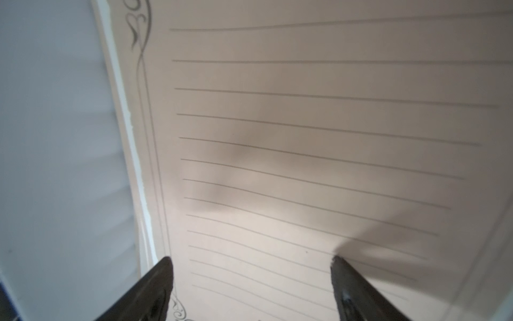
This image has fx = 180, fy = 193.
1. How far to the side of the end effector does the paper located at column 323, row 133 lie (millimeters)? Use signs: + is right.
31
2. How deep is the paper located at column 323, row 133 relative to the fingertips, in the gripper's pointing direction (millimeters)?
12
3. In the end effector frame, what up/down move lines me up with the paper located at column 323, row 133 (millimeters)? Use signs: + is down.
-63
